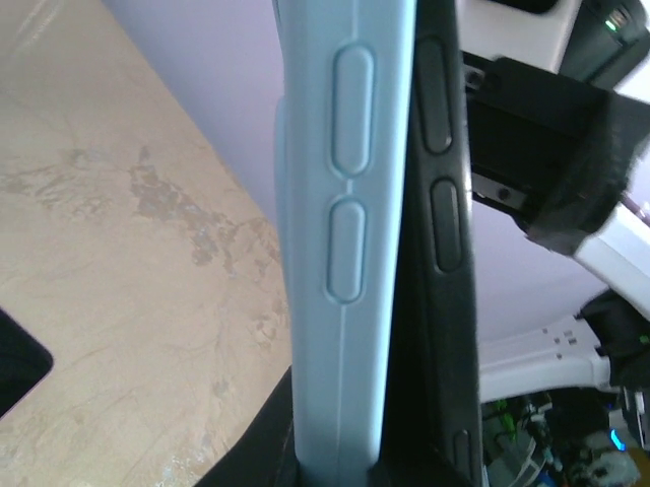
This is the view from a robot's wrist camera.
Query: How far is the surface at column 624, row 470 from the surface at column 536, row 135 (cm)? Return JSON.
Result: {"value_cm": 261.7}
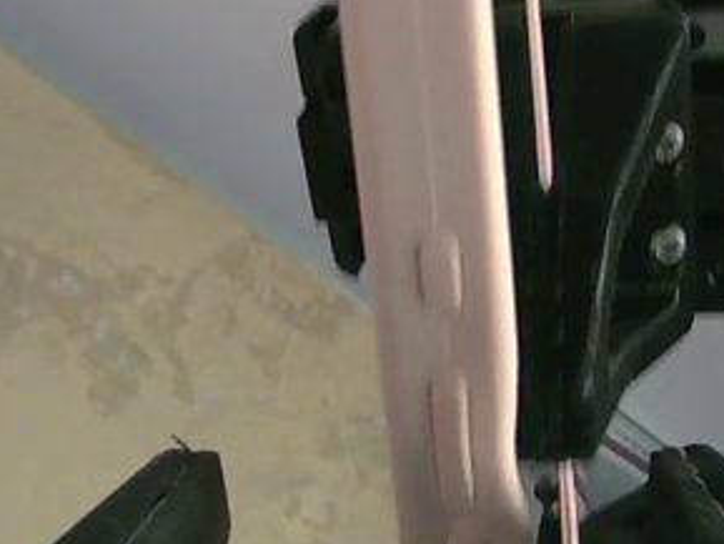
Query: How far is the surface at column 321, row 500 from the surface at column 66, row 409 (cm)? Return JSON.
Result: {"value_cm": 15.5}
